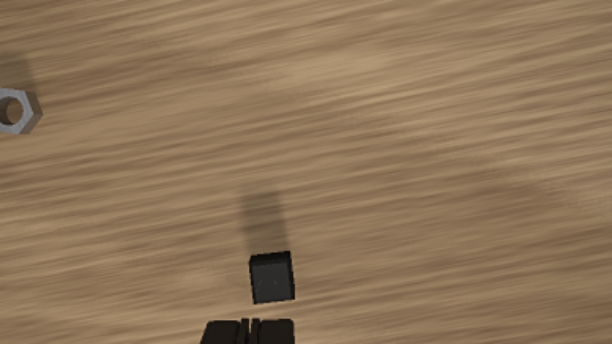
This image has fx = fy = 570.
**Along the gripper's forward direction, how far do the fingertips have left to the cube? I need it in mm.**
92

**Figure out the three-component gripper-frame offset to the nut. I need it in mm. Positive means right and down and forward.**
-119, -60, +109

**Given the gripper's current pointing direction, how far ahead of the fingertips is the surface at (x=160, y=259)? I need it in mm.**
111

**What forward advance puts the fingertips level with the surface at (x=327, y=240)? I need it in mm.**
109

